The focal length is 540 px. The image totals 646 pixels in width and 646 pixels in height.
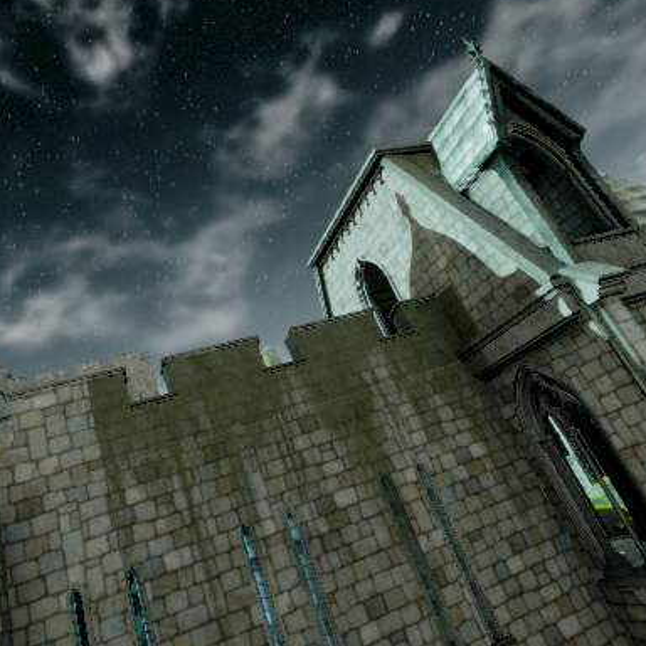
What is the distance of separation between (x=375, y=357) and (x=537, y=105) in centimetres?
778

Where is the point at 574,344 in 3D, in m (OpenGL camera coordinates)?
(5.08, -0.33, -11.98)

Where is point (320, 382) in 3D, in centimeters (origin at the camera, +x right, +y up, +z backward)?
(-13, -133, -1301)

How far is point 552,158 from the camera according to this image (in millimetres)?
14239

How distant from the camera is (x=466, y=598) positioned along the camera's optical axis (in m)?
12.1

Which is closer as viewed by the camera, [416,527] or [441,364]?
[416,527]

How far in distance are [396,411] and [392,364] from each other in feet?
3.88

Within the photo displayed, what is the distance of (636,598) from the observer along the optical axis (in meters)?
12.4

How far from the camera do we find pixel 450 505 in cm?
1281

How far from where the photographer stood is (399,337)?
14.3 meters

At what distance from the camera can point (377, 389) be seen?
13.4 m

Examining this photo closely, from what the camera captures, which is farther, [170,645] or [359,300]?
[359,300]

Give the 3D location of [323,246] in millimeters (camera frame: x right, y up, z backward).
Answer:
(-43, 2882, -19638)

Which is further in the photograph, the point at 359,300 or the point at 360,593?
the point at 359,300

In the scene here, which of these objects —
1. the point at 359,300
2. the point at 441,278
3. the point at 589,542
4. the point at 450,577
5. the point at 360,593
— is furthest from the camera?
the point at 359,300

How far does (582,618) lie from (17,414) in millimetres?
12293

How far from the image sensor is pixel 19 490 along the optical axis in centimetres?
991

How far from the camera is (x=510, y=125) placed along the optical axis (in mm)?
14088

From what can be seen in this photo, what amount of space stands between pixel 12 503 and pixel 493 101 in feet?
45.4

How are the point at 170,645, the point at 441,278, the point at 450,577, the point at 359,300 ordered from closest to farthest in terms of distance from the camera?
the point at 170,645, the point at 450,577, the point at 441,278, the point at 359,300

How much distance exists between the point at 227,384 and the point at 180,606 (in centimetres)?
426

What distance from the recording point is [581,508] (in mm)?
13183

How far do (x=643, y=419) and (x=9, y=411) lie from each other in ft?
140
